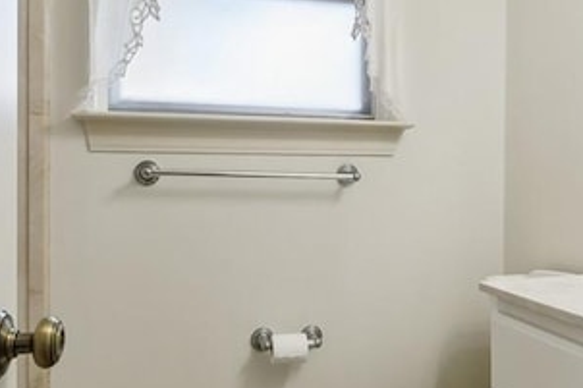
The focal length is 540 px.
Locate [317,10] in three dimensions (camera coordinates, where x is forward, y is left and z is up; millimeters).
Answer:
(1732, -91, 589)

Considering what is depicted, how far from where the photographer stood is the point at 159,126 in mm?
1549

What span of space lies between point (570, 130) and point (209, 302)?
118 centimetres

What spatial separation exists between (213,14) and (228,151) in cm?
43

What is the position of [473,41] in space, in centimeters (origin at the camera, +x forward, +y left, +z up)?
(179, -63, 52)

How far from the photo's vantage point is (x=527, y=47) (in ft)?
5.57

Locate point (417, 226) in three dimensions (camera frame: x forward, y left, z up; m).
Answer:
(1.75, -0.42, -0.11)

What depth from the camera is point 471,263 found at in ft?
5.89

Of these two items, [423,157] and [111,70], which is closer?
[111,70]

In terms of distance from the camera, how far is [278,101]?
170 cm

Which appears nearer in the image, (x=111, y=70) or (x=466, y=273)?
(x=111, y=70)

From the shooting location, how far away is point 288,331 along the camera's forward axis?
1.65 m

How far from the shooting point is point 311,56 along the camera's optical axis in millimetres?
1730

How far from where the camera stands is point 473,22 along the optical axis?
1785 mm

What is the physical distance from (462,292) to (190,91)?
43.1 inches

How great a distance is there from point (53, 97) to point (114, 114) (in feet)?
0.58

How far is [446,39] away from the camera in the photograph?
5.78 ft

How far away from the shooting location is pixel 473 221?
1.79 m

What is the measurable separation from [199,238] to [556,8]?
4.19 feet

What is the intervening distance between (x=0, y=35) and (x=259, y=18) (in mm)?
1169
